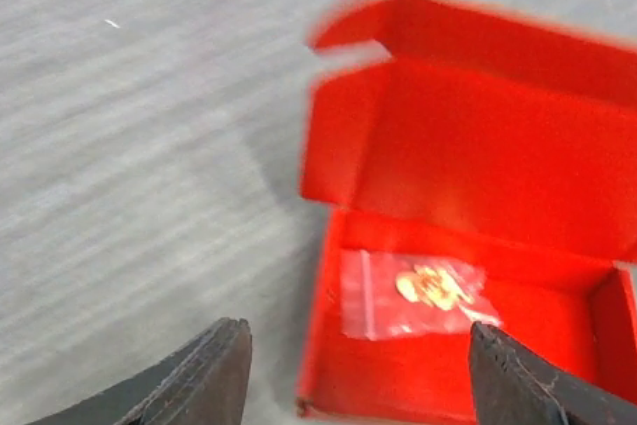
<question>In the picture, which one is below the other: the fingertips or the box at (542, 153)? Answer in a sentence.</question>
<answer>In the picture, the fingertips are below the box at (542, 153).</answer>
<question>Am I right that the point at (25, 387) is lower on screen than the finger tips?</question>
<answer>Yes.</answer>
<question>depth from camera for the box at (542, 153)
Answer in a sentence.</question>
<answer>Looking through the camera, the box is about 17.7 centimeters away.</answer>
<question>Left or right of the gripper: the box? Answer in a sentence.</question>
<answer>To line up with the box, the gripper must shift right.</answer>
